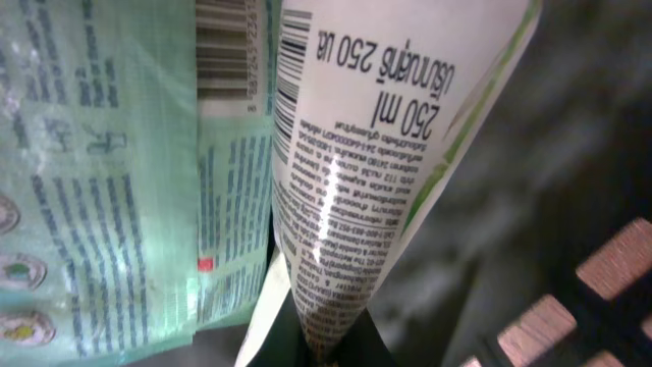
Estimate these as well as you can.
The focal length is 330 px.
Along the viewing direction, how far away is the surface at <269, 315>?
Approximately 4.4 inches
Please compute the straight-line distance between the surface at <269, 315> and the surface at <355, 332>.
Approximately 2.1 inches
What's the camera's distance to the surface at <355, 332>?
Approximately 2.6 inches
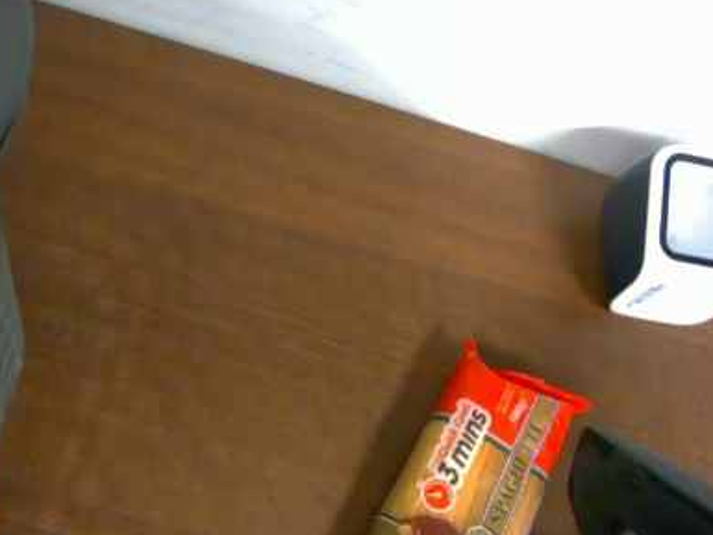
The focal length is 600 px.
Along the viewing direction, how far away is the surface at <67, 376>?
Approximately 15.1 inches
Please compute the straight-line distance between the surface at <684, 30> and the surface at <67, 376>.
Approximately 19.7 inches
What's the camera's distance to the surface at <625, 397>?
Approximately 19.9 inches
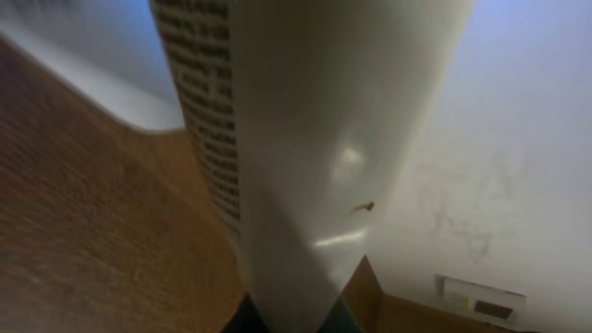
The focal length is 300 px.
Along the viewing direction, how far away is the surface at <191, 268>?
Approximately 8.1 inches
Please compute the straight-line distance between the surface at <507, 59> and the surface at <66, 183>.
Approximately 10.6 inches
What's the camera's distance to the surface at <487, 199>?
Approximately 12.4 inches
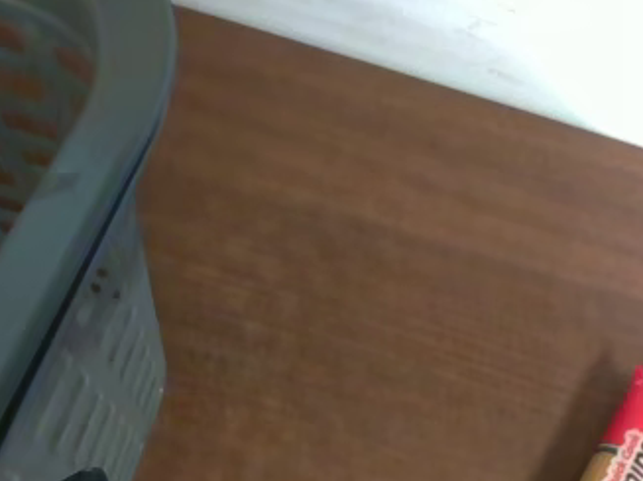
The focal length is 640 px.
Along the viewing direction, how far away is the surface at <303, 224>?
Approximately 19.0 inches
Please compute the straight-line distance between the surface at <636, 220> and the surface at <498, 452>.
Approximately 9.0 inches
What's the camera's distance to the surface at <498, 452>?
Approximately 15.8 inches
